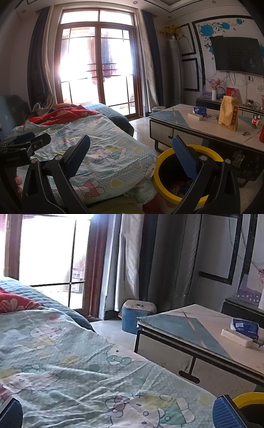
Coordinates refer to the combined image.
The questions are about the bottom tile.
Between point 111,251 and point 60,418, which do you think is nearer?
point 60,418

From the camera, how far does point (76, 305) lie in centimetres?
225.4

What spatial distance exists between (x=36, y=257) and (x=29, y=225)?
0.289 metres

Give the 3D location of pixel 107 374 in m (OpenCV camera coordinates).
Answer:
(-0.041, 0.089, 0.384)

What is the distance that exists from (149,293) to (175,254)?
0.496m

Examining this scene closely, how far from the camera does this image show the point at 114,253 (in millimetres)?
2088

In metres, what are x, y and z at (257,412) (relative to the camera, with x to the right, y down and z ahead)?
(0.298, 0.206, 0.460)

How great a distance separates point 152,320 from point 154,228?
55.95 inches

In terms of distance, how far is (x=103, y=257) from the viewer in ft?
7.112

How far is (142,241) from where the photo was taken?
2.033 m

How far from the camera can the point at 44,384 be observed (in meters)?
0.319

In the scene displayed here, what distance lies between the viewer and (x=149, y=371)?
40.4cm

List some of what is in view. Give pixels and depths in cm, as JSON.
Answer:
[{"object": "cartoon-print bedsheet", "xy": [58, 400], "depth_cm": 29.3}]

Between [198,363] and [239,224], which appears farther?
[239,224]

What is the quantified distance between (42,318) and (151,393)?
13.57 inches

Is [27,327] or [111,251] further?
[111,251]

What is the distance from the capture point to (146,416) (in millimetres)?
293

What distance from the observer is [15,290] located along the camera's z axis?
109.0 centimetres
